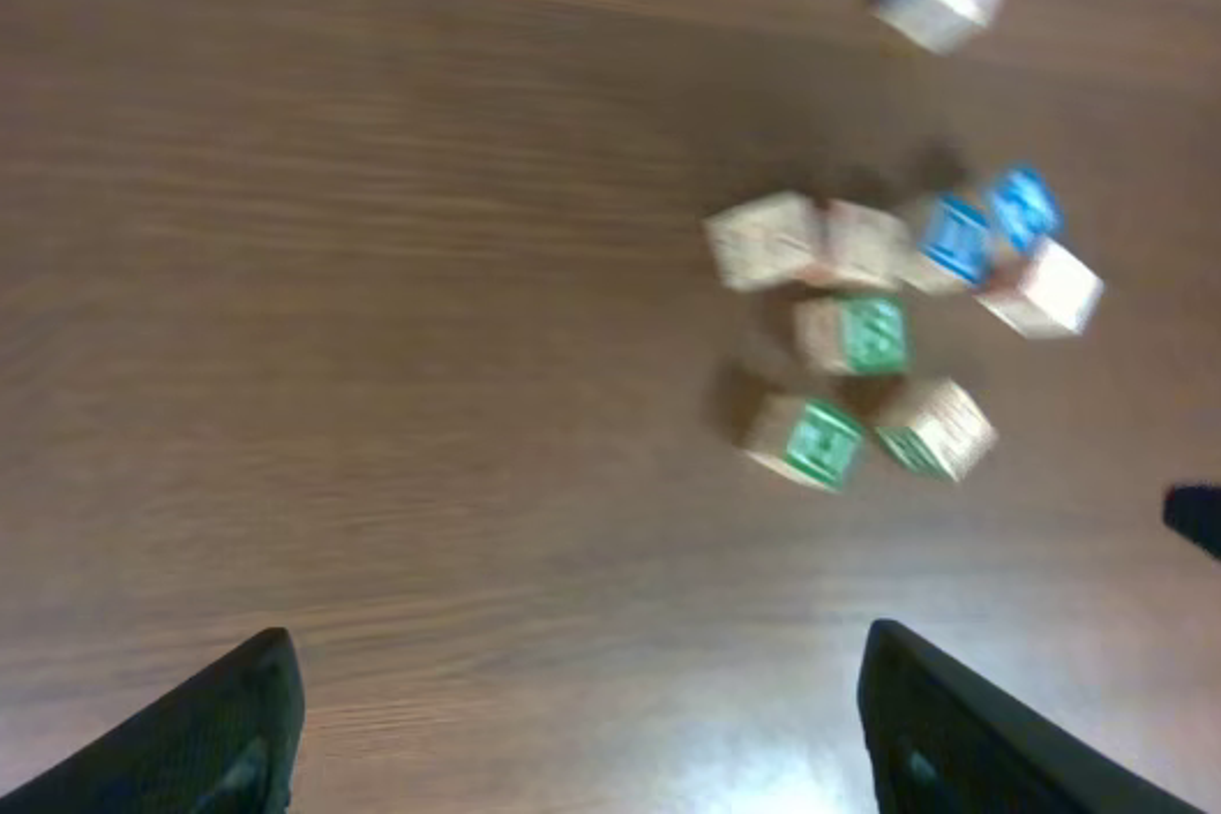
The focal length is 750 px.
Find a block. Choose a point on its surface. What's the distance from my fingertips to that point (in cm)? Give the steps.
Where the fingertips would meet: pixel (578, 665), depth ≈ 9.5 cm
Block: pixel (935, 432), depth ≈ 32.5 cm
Forward = object depth - fingertip depth = 32.5 - 9.5 = 23.0 cm
Right of the fingertips ≈ 15.3 cm
Down from the fingertips ≈ -2.0 cm
Distance = √(forward² + right² + down²) = √(23.0² + 15.3² + (-2.0)²) = 27.7 cm
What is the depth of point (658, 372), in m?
0.322
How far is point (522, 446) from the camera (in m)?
0.306
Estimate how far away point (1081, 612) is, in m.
0.384
